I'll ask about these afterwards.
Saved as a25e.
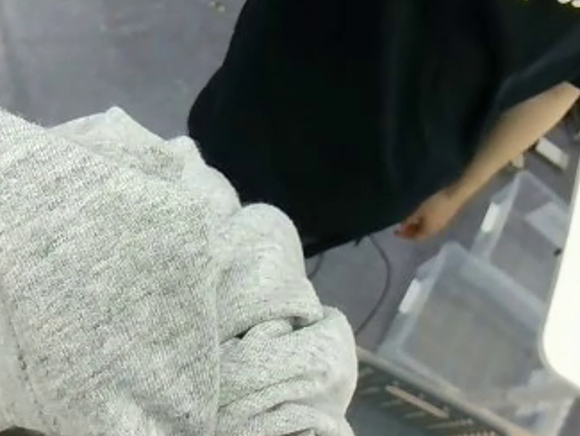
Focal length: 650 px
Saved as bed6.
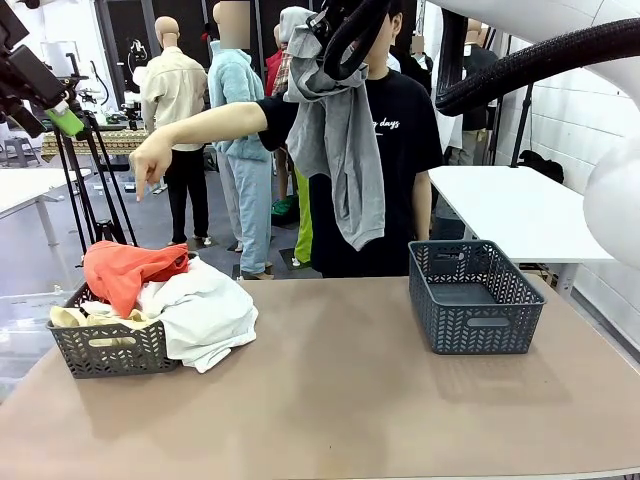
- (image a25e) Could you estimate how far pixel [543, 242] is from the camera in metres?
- 2.07m.
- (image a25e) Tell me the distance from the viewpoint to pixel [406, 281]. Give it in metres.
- 1.85m.
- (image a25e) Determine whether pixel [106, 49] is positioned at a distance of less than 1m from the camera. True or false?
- False.
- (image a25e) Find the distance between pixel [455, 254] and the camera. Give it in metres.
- 1.76m.
